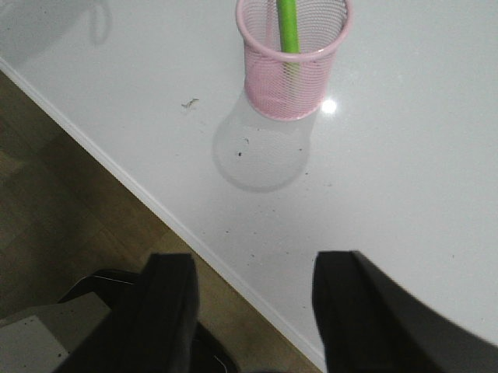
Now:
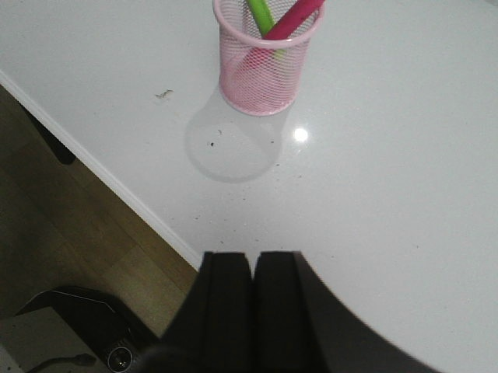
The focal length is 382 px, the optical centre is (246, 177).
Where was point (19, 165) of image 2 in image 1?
[55, 155]
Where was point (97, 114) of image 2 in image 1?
[126, 128]
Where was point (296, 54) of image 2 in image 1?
[324, 62]
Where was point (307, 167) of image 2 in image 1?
[337, 174]
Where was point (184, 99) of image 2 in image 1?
[209, 108]
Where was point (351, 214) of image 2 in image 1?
[384, 223]
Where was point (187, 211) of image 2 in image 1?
[218, 224]
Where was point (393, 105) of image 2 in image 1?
[428, 103]
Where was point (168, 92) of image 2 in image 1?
[194, 100]
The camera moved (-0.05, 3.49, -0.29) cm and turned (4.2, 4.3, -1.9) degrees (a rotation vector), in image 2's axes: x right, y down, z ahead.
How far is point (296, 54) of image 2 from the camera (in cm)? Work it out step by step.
In image 1: (324, 62)
Lens distortion: small
With the camera's turn undone = (324, 62) rotated by (-4.2, -4.3, 1.9) degrees = (297, 95)
Disparity in y = 95 - 54 = 41 px
Pixels from centre = 95 - 177 = -82 px
Depth = (focal length * move down - pixels from centre * move ahead) / disparity = (382 * 3.49 - (-82) * (-0.29)) / 41 = (1333.18 - 23.78) / 41 = 1309.4 / 41 = 31.9 cm
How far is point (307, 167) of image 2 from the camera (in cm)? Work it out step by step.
In image 1: (337, 174)
Lens distortion: small
With the camera's turn undone = (337, 174) rotated by (-4.2, -4.3, 1.9) degrees = (307, 204)
Disparity in y = 204 - 167 = 37 px
Pixels from centre = 204 - 177 = 27 px
Depth = (focal length * move down - pixels from centre * move ahead) / disparity = (382 * 3.49 - 27 * (-0.29)) / 37 = (1333.18 - (-7.83)) / 37 = 1341.01 / 37 = 36.2 cm
